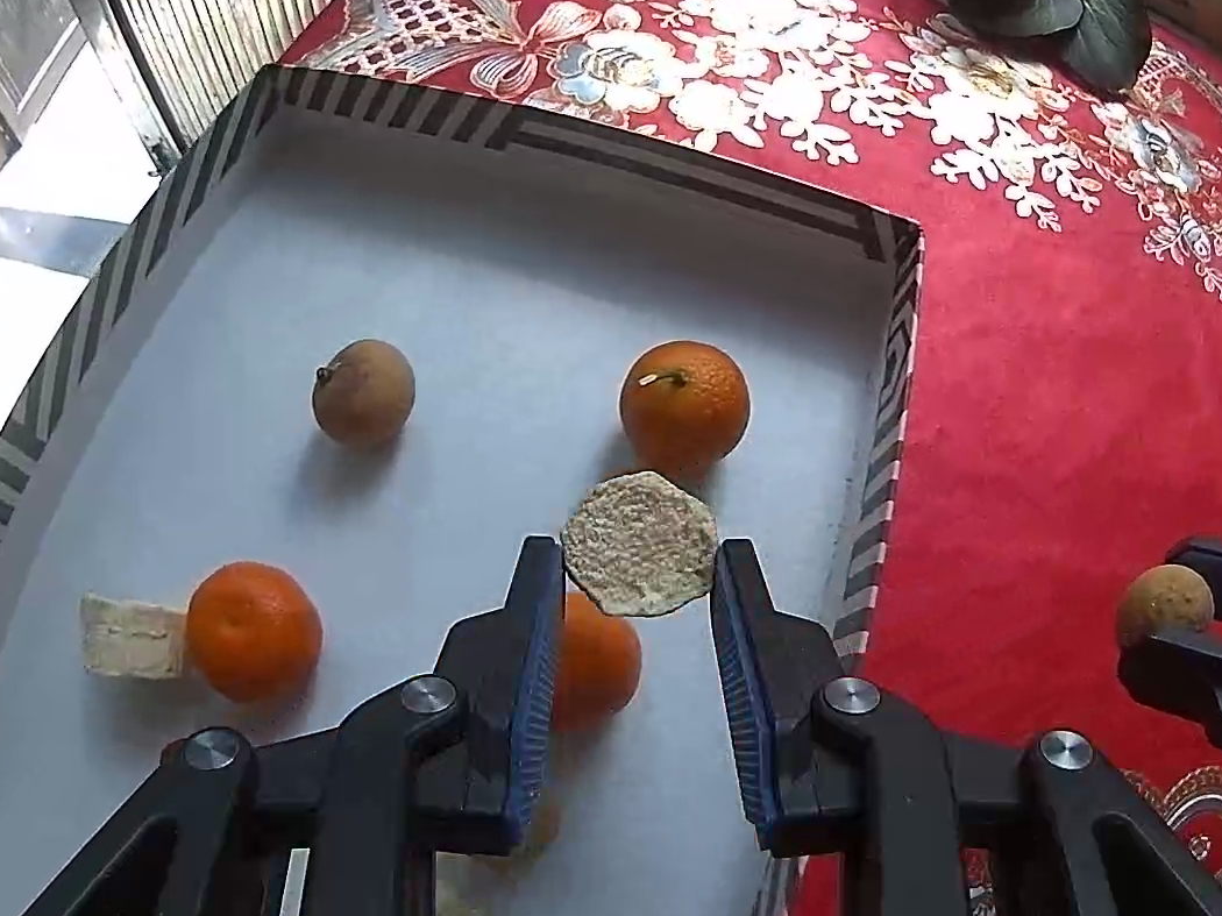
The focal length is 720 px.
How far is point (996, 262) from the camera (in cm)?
23.4
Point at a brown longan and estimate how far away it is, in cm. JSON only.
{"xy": [363, 390], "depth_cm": 16.9}
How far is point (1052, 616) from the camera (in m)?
0.178
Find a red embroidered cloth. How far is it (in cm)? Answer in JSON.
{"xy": [1048, 356], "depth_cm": 21.8}
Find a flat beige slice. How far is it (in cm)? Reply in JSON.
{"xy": [640, 560], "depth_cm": 11.9}
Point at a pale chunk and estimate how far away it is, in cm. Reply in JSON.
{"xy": [134, 637], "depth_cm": 13.2}
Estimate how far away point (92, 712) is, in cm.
14.2
